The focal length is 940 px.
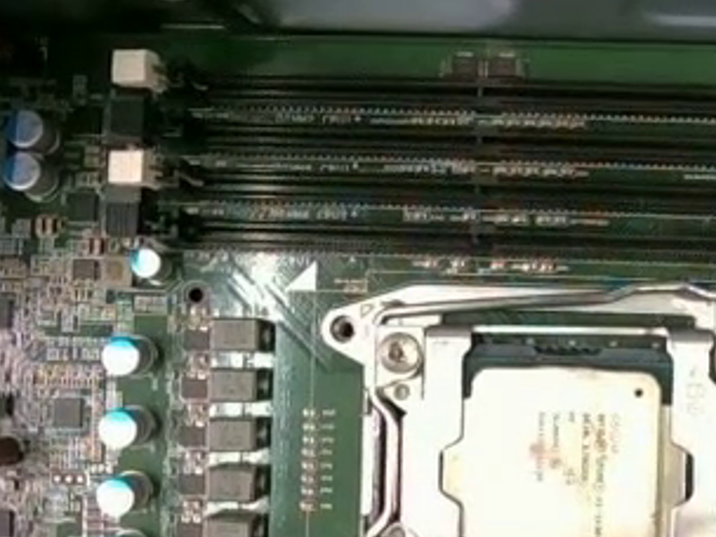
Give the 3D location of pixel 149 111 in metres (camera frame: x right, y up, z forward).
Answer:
(-0.040, 0.030, 0.193)

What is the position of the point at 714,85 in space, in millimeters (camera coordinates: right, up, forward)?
(74, 38, 190)

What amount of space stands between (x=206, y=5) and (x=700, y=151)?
0.349ft

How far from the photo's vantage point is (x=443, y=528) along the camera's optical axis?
0.185 meters

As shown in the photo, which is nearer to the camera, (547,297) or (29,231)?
(547,297)

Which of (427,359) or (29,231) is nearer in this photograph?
(427,359)

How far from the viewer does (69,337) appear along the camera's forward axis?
0.208 metres

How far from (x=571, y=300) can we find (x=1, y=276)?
122 mm

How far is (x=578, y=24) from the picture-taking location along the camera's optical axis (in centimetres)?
19.2

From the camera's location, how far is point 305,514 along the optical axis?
0.643 feet

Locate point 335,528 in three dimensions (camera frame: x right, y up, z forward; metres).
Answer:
(-0.005, -0.055, 0.195)

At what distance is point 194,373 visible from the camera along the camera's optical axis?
20.3cm

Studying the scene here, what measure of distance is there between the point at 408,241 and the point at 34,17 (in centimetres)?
9.2

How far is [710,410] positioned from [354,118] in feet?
0.314

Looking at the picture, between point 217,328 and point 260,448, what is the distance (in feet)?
0.086

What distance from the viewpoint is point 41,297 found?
21.0cm

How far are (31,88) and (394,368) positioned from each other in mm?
100

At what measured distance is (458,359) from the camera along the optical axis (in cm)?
18.8

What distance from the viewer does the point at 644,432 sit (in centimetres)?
18.0

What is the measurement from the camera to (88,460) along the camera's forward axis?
0.204m
